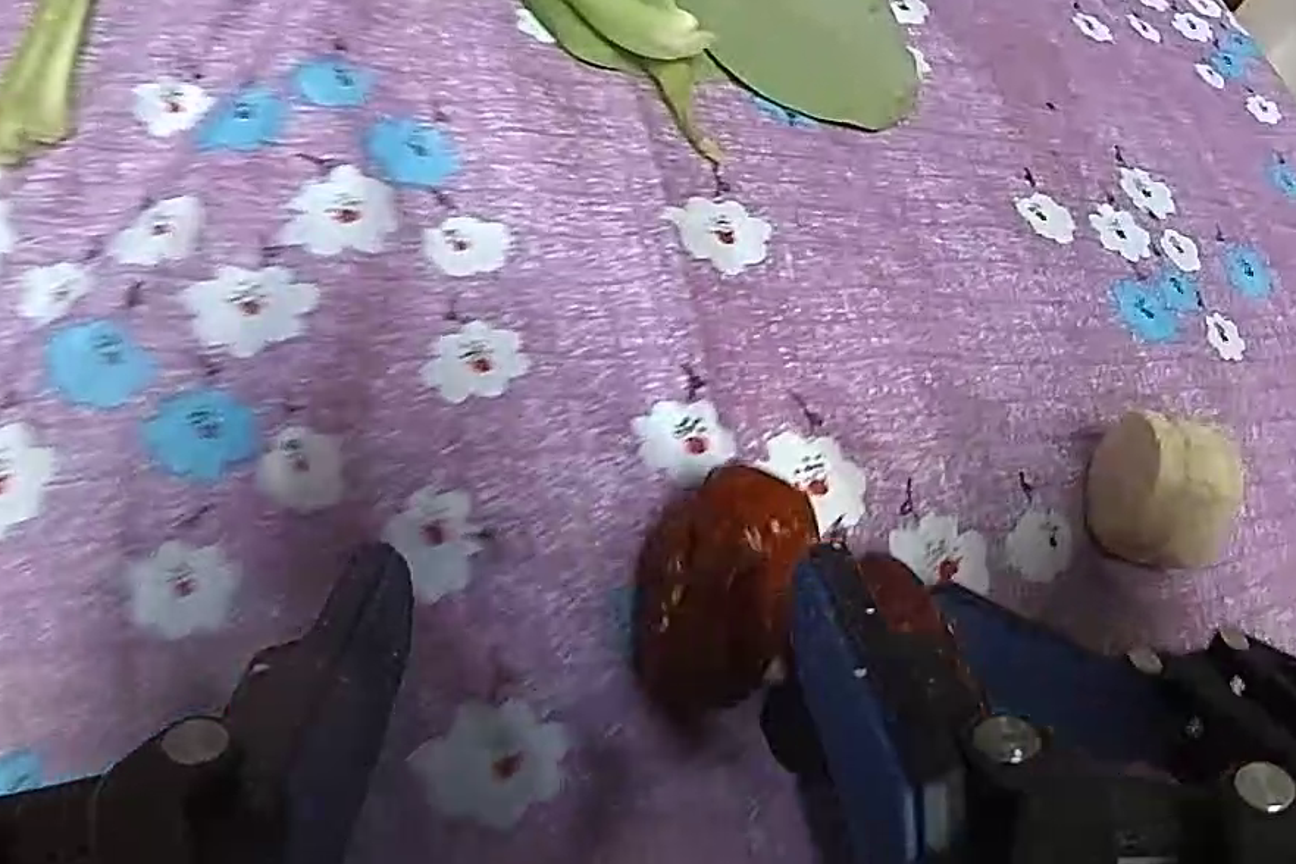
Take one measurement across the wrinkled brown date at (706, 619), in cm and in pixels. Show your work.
Real span ≈ 4.6 cm
Edge pixels: (679, 716), (751, 467)
Span in pixels = sqrt((751 - 679)^2 + (716 - 467)^2) = 259 px
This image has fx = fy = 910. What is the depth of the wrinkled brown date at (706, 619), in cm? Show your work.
Distance from the camera = focal length * real span / span in pixels = 910 * 4.6 / 259 = 16.2 cm
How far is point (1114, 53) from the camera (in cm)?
32.9
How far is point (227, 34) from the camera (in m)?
0.21
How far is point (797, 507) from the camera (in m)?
0.15
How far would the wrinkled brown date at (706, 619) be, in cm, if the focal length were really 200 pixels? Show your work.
Distance from the camera = focal length * real span / span in pixels = 200 * 4.6 / 259 = 3.6 cm
